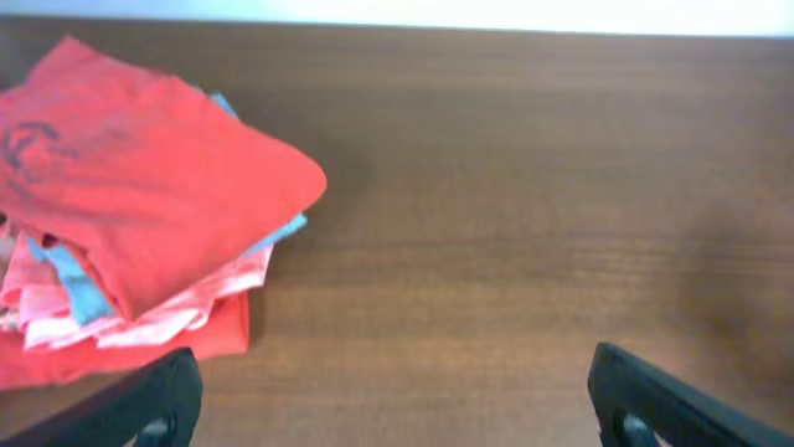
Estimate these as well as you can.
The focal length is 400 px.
In the direction the gripper is pointing, how far off is the red cloth at (x=142, y=175)?
Answer:
About 17.8 centimetres.
The red cloth at (x=142, y=175), left or right of the fingertips, and how much?
Answer:
Something like 16.8 centimetres left.
